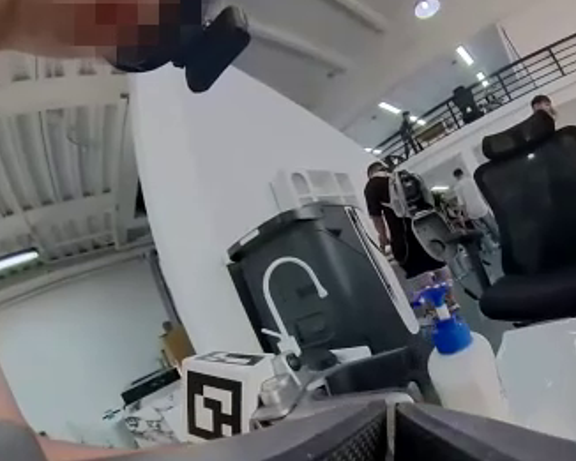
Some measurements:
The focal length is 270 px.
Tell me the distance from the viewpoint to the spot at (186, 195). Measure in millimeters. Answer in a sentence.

The estimated depth of the spot at (186, 195) from the camera is 1402 millimeters.

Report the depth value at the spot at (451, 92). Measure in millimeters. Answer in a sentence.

The range from the camera to the spot at (451, 92) is 4838 millimeters.

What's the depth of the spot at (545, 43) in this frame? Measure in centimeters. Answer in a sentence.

The range from the camera to the spot at (545, 43) is 298 centimeters.

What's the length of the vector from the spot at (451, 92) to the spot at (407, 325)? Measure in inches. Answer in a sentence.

The spot at (451, 92) and the spot at (407, 325) sit about 229 inches from each other.

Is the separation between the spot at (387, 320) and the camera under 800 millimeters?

No.

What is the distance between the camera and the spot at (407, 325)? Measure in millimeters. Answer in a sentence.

In camera coordinates, the spot at (407, 325) has a depth of 1203 millimeters.

